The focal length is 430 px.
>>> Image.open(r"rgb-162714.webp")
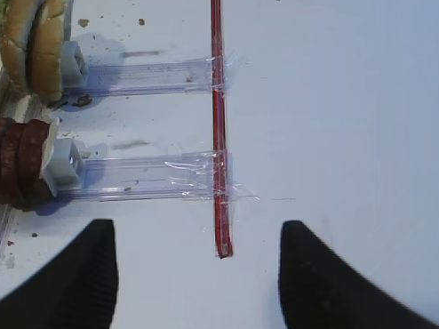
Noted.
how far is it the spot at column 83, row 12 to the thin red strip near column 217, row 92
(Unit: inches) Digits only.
7.5

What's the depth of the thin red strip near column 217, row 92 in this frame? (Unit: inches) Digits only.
15.3

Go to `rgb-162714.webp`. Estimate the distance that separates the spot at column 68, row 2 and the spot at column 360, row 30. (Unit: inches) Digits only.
10.8

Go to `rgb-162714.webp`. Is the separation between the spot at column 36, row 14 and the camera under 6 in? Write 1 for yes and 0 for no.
0

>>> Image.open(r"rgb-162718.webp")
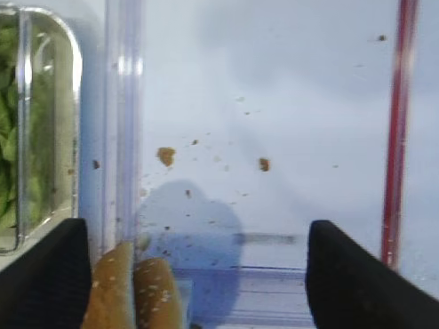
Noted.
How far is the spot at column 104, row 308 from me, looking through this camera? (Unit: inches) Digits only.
7.8

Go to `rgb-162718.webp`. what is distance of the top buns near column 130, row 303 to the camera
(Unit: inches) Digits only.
8.0

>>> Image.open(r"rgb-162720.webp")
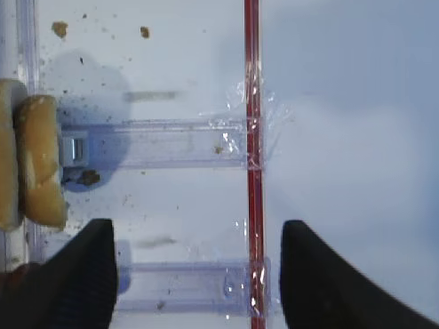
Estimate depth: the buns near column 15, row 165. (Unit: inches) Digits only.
9.0

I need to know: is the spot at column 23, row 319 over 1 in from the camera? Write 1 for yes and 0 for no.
1

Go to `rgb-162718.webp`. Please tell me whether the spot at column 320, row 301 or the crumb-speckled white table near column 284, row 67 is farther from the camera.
crumb-speckled white table near column 284, row 67

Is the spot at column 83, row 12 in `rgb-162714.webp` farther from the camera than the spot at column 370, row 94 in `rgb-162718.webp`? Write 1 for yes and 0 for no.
1

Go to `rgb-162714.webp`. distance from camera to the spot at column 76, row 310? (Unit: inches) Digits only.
3.4

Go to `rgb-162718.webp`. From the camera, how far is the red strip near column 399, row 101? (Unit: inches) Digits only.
10.5

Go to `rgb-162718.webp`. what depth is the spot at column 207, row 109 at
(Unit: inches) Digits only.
10.8

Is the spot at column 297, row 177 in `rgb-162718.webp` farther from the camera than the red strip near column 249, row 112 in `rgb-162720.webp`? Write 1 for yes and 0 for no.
0

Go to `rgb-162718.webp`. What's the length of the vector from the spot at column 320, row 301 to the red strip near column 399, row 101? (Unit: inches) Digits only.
7.5

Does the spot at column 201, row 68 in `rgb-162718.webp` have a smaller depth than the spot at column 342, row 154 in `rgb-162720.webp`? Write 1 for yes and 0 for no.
1

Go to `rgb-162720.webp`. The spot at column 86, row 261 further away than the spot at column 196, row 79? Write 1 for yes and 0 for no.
0

